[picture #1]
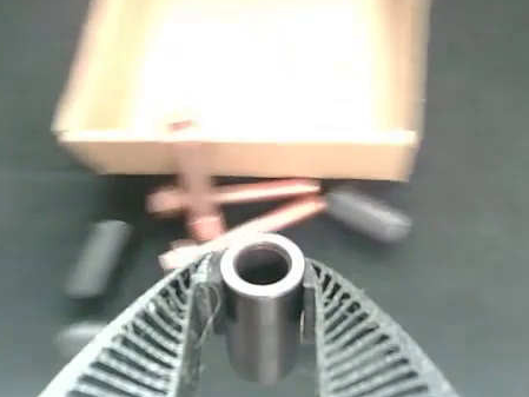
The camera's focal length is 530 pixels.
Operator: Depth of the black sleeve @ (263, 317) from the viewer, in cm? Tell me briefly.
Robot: Depth: 12.2 cm.
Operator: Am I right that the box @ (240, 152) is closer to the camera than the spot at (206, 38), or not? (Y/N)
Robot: Y
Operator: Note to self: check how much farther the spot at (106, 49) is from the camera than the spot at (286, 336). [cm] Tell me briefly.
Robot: Around 15.3 cm deeper.
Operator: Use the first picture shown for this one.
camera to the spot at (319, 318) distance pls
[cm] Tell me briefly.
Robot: It's roughly 10.8 cm from the lens.
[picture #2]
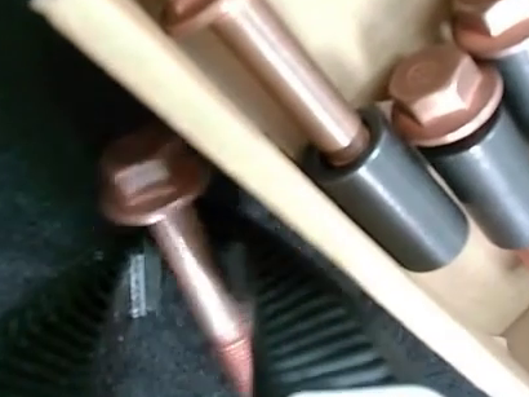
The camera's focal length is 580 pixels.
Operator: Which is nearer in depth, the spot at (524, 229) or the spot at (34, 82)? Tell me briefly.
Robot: It looks like the spot at (34, 82) is nearer.
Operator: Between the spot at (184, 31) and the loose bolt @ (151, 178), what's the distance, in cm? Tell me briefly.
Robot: roughly 2.8 cm
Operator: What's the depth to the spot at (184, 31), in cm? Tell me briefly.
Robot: The camera is 8.9 cm from the spot at (184, 31).
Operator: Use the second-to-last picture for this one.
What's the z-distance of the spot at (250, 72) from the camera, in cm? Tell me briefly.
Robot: Roughly 29.0 cm from the viewpoint.
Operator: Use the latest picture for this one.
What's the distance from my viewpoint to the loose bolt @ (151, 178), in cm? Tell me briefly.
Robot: 10.4 cm, roughly.
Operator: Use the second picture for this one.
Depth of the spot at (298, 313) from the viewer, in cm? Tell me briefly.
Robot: Roughly 9.5 cm from the viewpoint.
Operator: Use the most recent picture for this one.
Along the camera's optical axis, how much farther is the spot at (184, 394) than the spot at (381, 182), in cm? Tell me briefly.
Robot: 4.8 cm farther.
